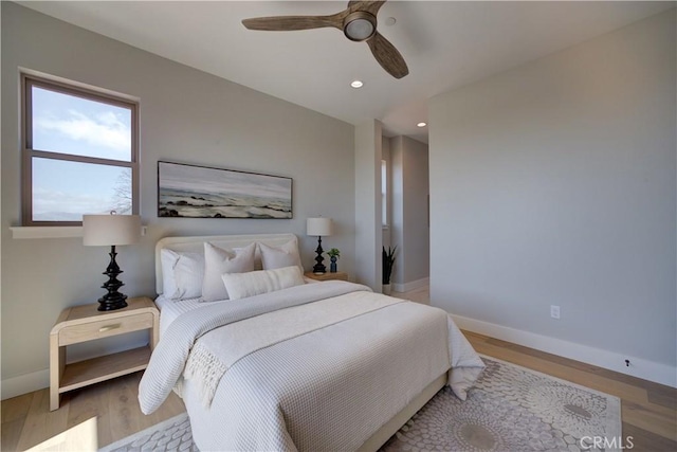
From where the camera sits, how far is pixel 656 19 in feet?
7.04

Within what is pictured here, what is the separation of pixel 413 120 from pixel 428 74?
52.0 inches

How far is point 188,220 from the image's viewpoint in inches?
110

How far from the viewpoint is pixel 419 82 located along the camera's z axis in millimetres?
3111

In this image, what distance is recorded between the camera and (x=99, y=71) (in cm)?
233

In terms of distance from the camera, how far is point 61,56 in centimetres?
217

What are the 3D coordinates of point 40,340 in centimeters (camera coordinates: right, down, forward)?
(-227, 87, 209)

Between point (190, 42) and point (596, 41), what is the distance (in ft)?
11.7

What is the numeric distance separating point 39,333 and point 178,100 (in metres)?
2.27

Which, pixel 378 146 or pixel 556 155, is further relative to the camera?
pixel 378 146

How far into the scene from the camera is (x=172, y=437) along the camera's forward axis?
1608 millimetres

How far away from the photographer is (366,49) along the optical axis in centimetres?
247

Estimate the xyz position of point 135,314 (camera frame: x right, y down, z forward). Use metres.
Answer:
(-1.54, 0.67, 2.08)

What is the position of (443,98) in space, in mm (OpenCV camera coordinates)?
(1310, -1579, 3412)

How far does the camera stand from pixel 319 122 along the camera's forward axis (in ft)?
13.0

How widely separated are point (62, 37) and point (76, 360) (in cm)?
257

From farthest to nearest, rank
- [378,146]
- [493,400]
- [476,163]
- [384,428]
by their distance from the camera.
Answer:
[378,146], [476,163], [493,400], [384,428]

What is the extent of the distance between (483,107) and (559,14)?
1.02 meters

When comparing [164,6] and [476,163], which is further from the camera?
[476,163]

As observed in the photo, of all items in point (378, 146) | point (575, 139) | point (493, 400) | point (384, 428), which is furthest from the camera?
point (378, 146)

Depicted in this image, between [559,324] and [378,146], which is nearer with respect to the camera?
[559,324]

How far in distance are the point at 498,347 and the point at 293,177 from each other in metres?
3.05

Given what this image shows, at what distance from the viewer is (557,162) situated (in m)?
2.60
